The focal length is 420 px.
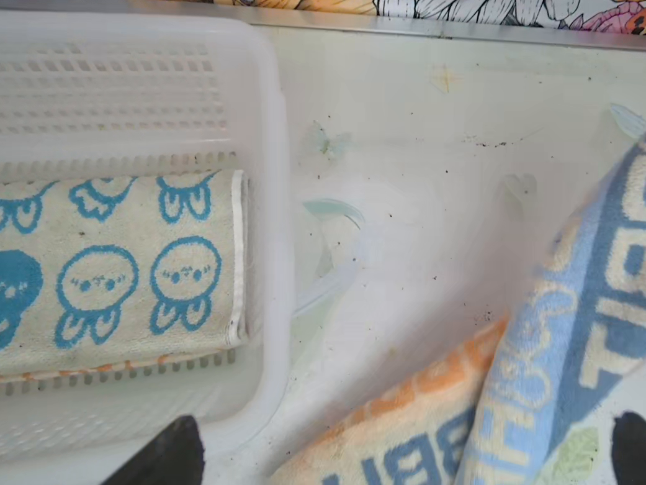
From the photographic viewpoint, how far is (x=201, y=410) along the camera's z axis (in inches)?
13.17

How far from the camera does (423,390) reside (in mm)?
298

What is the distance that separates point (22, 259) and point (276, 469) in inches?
8.69

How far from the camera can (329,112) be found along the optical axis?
41.0 cm

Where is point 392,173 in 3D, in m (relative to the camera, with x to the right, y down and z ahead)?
(0.067, -0.062, 0.390)

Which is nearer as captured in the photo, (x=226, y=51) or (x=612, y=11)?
(x=226, y=51)

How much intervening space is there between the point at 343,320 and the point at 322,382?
0.151ft

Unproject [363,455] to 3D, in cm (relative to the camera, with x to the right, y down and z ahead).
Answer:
(3.2, 13.9, 30.9)

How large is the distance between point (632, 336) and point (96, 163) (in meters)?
0.412

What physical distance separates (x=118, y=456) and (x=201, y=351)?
0.082m

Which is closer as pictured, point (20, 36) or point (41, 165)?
point (20, 36)

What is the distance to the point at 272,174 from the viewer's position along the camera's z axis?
0.276 metres

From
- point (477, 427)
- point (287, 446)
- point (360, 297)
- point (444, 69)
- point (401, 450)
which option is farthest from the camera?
point (444, 69)

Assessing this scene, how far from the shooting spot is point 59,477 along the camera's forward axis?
234mm

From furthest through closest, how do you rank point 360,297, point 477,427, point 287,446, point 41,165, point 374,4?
point 374,4 → point 41,165 → point 360,297 → point 287,446 → point 477,427

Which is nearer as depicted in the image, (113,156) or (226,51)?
(226,51)

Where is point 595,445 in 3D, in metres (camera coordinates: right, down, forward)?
(0.222, 0.156, 0.318)

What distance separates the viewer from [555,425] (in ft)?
0.781

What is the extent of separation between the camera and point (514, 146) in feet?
1.296

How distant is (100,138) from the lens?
15.46 inches

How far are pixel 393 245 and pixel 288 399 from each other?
0.141 meters

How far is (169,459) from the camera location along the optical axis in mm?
95

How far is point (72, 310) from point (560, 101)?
1.537ft
